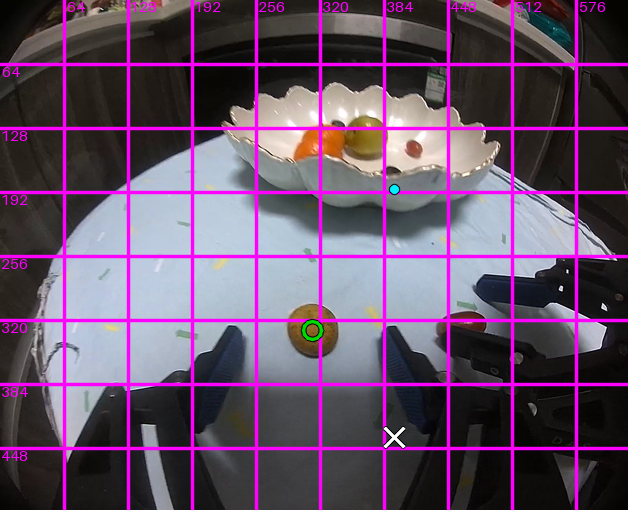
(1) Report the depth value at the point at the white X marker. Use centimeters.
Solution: around 8.9cm
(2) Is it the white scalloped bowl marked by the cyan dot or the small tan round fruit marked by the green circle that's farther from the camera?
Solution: the white scalloped bowl
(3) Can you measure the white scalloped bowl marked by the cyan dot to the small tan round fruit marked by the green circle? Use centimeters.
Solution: around 9.7cm
